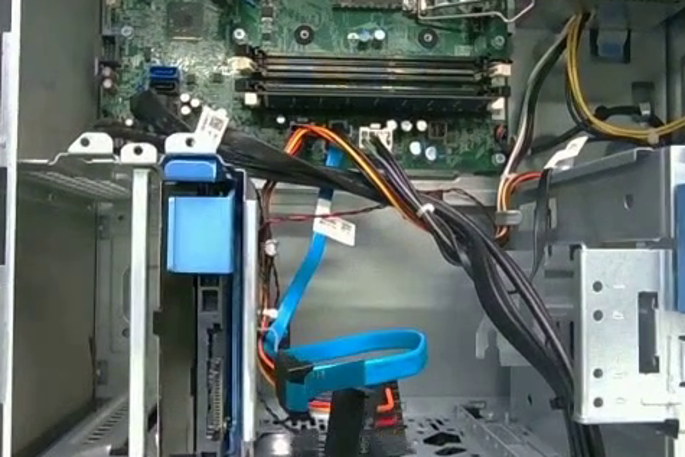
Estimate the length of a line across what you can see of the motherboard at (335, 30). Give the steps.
Real size ≈ 24.3 cm
Edges: (103, 30), (508, 30)
Apparent size = 508 − 103 = 405 px
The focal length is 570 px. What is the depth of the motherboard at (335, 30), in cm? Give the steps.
Distance from the camera = focal length × real size ÷ apparent size = 570 × 24.3 ÷ 405 = 34.2 cm
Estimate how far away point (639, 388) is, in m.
0.20
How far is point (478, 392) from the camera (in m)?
0.36
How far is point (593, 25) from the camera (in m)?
0.35
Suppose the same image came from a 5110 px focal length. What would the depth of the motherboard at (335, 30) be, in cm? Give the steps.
Distance from the camera = focal length × real size ÷ apparent size = 5110 × 24.3 ÷ 405 = 306.6 cm
